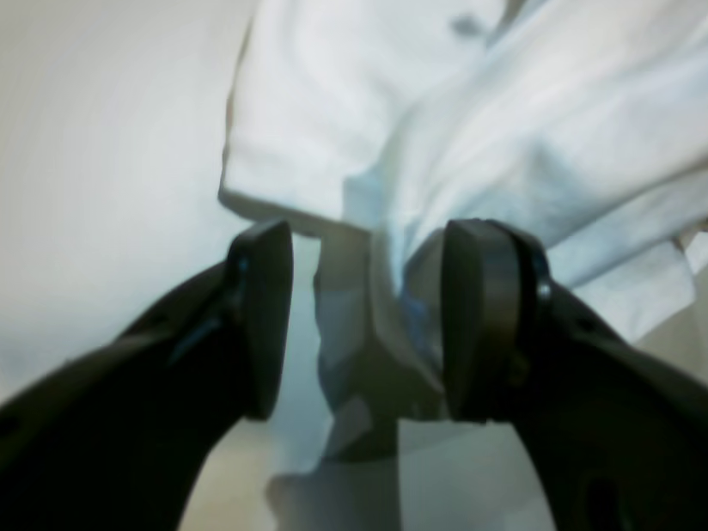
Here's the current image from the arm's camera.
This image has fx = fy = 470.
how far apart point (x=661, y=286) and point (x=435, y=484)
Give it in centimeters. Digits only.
10.8
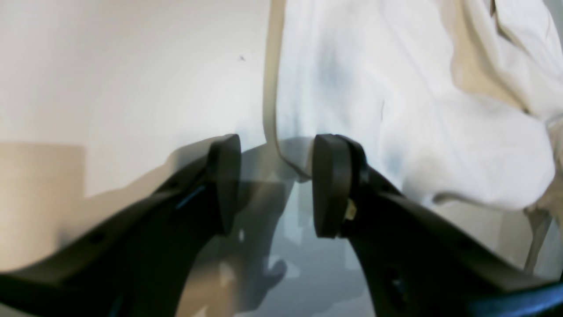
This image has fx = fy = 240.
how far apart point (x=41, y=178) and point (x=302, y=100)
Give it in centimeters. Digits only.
11.8
